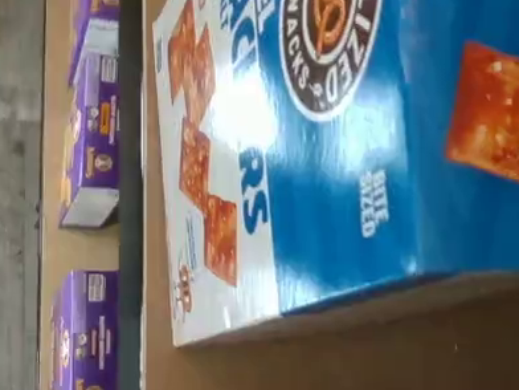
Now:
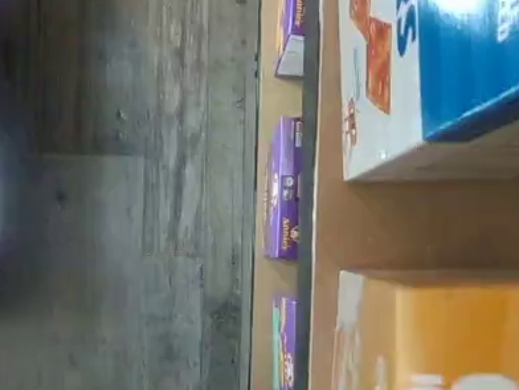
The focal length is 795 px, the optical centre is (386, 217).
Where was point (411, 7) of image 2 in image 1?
[260, 192]
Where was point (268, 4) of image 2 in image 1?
[51, 154]
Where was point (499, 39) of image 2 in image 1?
[365, 234]
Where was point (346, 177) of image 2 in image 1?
[176, 343]
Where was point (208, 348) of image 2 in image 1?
out of view
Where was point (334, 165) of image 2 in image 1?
[163, 332]
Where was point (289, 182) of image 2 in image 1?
[82, 339]
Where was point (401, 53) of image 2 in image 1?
[250, 231]
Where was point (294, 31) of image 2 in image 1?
[85, 183]
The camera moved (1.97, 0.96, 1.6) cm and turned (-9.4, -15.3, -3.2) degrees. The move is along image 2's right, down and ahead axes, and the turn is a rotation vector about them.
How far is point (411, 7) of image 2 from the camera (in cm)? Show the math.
Same point in image 1: (260, 192)
Lens distortion: small
Without the rotation = (260, 192) rotated by (9.4, 15.3, 3.2) degrees = (479, 58)
Shift in x = 479 - 411 = 68 px
Pixels from centre = 479 - 386 = 93 px
Depth = (focal length · move right - pixels from centre · move ahead) / shift = (795 · 1.97 - 93 · 1.6) / 68 = (1566.15 - 148.8) / 68 = 1417.35 / 68 = 20.8 cm
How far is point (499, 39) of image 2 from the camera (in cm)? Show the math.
Same point in image 1: (365, 234)
Lens distortion: small
Without the rotation = (365, 234) rotated by (9.4, 15.3, 3.2) degrees = (585, 106)
Shift in x = 585 - 499 = 86 px
Pixels from centre = 585 - 386 = 199 px
Depth = (focal length · move right - pixels from centre · move ahead) / shift = (795 · 1.97 - 199 · 1.6) / 86 = (1566.15 - 318.4) / 86 = 1247.75 / 86 = 14.5 cm
